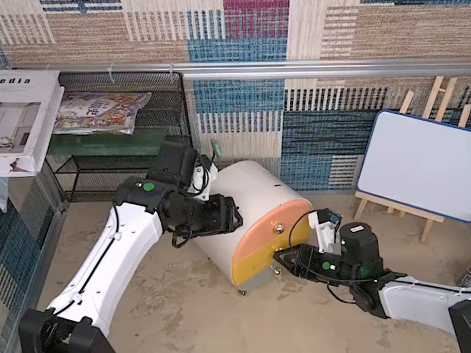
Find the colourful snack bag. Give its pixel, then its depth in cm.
(80, 111), 86.0 cm
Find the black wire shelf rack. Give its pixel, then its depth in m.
(82, 166), 1.170 m
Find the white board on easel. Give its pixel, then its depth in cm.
(448, 171), 98.9 cm
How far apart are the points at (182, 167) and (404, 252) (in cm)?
68.1
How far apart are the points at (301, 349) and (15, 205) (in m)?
0.762
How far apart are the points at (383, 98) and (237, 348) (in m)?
0.683
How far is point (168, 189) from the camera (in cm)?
60.7
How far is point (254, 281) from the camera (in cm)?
92.5
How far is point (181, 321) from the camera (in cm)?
99.4
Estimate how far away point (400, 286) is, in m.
0.696
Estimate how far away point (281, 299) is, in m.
1.025
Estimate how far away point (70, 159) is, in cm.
113.3
